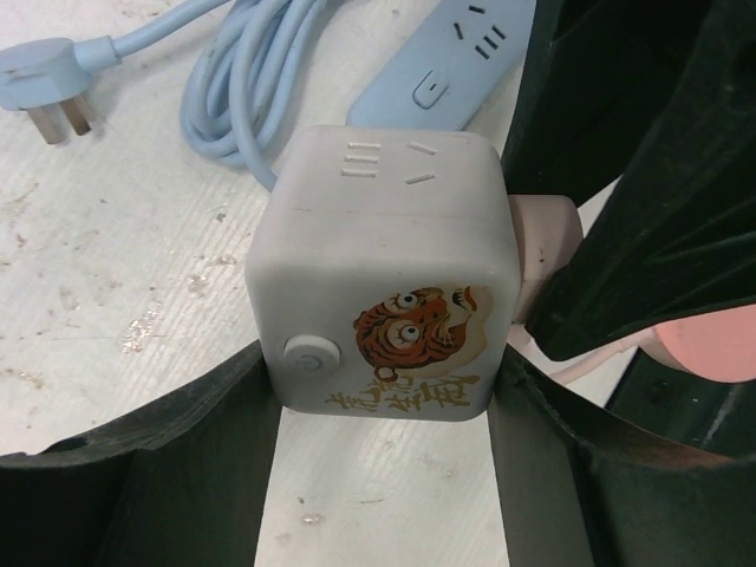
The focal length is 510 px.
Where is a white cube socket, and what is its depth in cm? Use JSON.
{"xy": [384, 277], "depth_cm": 10.1}
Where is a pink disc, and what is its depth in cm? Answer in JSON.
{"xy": [729, 345], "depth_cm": 26.2}
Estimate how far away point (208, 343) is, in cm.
23.9
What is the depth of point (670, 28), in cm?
11.8
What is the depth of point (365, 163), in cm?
12.2
